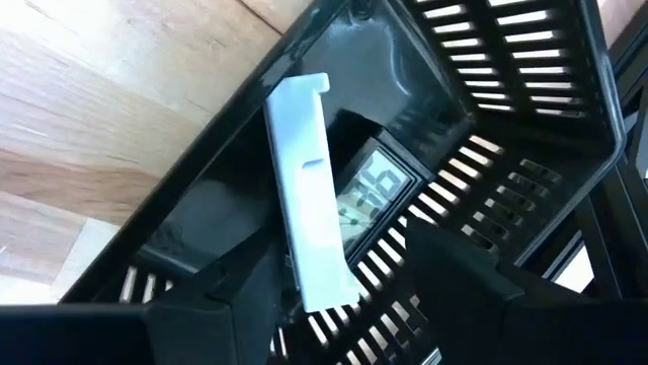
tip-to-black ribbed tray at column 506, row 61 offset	right: 2.1 inches, up: 2.1 inches, forward: 1.0 inches
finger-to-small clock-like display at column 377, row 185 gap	1.4 inches
